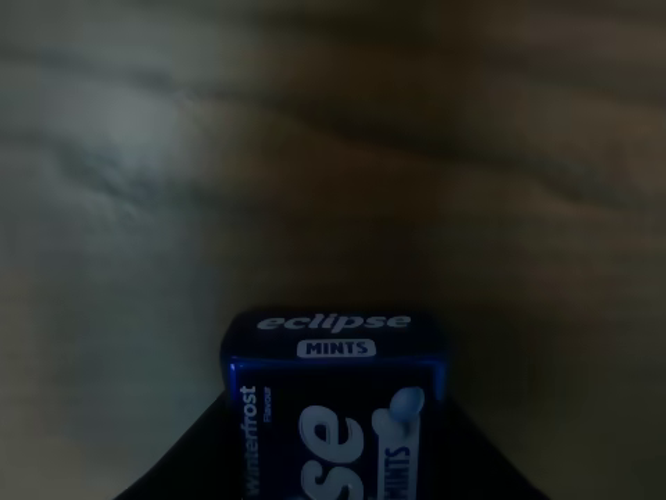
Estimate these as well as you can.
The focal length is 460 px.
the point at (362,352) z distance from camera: 72 millimeters
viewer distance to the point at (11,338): 96 millimeters
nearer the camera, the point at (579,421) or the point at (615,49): The point at (615,49)
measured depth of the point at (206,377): 99 millimeters
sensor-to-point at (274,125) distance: 86 millimeters
